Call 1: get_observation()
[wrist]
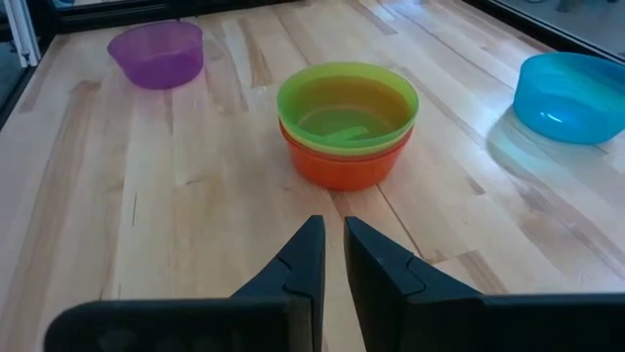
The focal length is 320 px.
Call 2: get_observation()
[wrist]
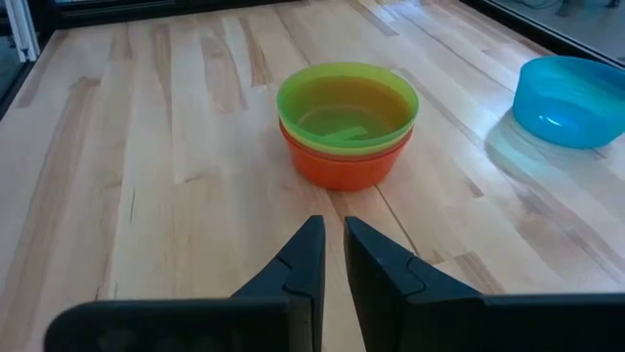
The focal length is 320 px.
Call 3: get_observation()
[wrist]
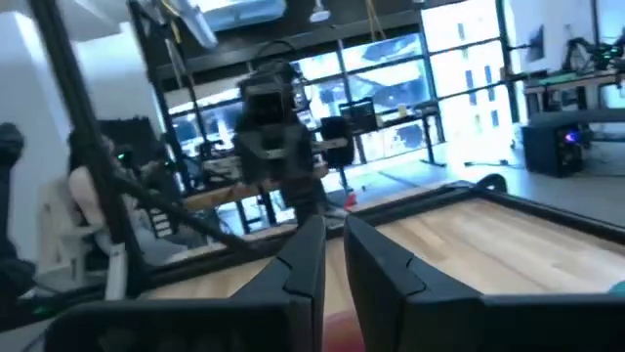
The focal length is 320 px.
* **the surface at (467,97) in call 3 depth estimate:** 395.6 cm
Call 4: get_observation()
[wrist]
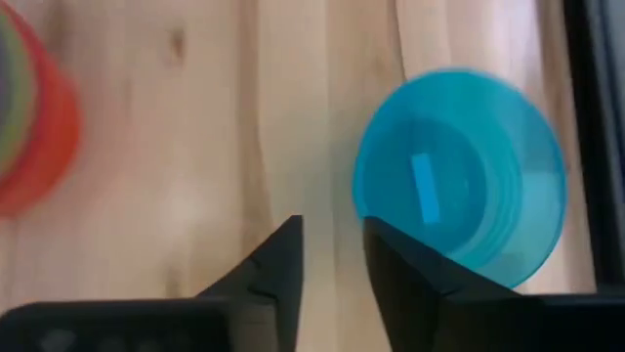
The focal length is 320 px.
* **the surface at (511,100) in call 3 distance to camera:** 384.5 cm
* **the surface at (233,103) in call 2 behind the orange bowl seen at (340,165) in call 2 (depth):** 12.8 cm
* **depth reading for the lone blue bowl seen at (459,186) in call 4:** 22.0 cm
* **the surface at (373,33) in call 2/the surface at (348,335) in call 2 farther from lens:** the surface at (373,33) in call 2
